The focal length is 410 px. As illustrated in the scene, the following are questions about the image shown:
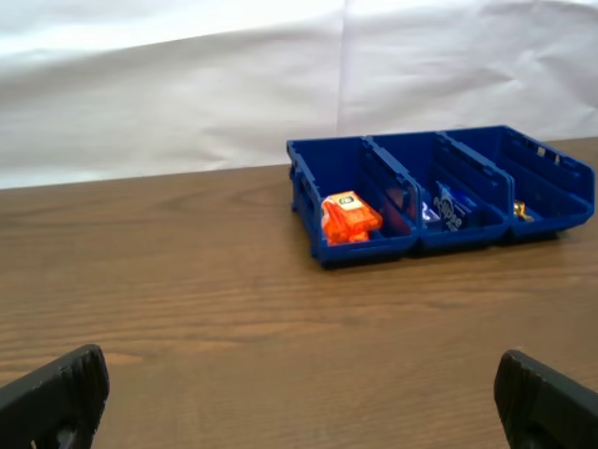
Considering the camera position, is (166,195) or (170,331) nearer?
(170,331)

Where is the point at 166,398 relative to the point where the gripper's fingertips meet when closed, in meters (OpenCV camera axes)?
(-0.092, 0.086, 0.183)

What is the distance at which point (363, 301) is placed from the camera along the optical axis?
366 mm

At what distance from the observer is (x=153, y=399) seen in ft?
0.914

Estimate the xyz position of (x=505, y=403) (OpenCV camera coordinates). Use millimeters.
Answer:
(45, 39, 87)

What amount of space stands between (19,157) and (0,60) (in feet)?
0.410

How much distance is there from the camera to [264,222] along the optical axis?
1.582 feet

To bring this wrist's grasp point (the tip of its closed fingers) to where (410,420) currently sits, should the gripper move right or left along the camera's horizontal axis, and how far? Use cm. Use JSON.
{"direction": "right", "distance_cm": 7.5}

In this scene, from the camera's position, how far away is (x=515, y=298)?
1.204ft

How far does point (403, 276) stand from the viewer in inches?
15.51

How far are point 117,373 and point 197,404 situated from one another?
2.73 inches

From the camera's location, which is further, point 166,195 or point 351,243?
point 166,195

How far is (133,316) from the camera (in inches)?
13.71

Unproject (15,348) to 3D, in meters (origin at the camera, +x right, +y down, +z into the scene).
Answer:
(-0.226, 0.099, 0.315)

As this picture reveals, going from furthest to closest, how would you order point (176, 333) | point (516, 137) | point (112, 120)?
point (112, 120) → point (516, 137) → point (176, 333)

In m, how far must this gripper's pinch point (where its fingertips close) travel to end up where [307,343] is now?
0.235

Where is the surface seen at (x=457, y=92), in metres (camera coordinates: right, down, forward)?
(0.242, -0.201, 0.618)

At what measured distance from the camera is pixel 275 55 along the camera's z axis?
533 mm

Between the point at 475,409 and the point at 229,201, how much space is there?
36.2cm

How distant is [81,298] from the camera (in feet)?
1.197

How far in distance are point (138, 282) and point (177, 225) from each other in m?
0.105

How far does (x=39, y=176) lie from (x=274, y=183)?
13.03 inches

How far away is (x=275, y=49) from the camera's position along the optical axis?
52.9 centimetres

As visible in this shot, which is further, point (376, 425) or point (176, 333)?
point (176, 333)

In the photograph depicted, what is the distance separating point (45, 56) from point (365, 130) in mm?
436

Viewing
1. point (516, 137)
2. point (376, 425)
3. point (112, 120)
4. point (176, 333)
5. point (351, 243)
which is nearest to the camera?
point (376, 425)

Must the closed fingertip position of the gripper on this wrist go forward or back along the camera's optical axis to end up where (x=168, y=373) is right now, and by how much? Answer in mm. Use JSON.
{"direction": "forward", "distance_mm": 201}
